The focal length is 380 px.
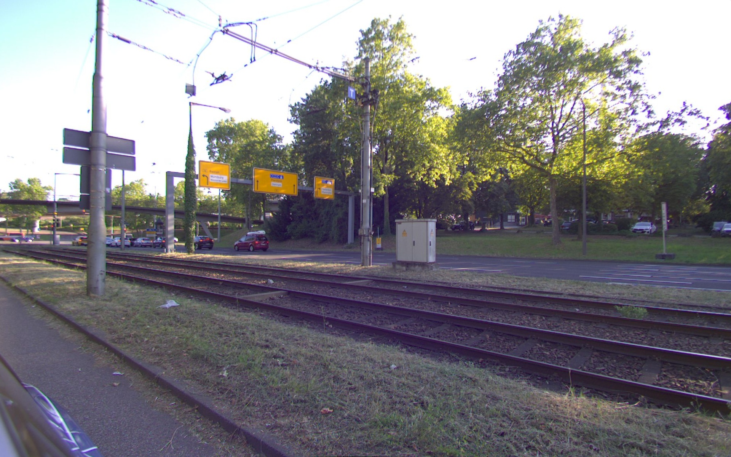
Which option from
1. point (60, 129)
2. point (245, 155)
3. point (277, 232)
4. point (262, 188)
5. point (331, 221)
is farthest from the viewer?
point (245, 155)

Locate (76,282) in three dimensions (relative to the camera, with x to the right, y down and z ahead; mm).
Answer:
(-7849, 1485, 10537)

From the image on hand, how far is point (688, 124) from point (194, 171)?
32.4 metres

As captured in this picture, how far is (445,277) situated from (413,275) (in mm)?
1103

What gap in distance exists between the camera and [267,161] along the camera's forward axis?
46.3 meters

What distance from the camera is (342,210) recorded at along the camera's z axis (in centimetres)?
4360

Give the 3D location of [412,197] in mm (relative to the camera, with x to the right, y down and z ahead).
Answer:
(6172, -3350, 44639)

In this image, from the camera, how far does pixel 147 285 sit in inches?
447

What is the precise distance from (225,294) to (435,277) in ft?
20.3

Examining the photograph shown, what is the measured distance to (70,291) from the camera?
8.84 m

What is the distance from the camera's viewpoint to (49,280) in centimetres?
1111

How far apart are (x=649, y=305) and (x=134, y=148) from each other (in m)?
11.8

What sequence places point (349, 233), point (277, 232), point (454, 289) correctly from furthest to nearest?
point (277, 232), point (349, 233), point (454, 289)

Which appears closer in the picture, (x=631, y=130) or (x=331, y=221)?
(x=631, y=130)

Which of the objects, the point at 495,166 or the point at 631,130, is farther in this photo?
the point at 495,166

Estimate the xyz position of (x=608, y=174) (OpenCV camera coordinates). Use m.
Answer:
(19.13, -3.90, 29.18)

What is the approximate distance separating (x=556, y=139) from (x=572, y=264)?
10.9m

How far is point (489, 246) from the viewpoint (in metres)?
31.6

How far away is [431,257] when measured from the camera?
42.4ft

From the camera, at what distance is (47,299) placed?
7842mm

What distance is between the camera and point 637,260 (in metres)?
21.8

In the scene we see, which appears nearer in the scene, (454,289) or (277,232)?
(454,289)

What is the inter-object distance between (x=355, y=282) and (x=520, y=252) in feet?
66.0
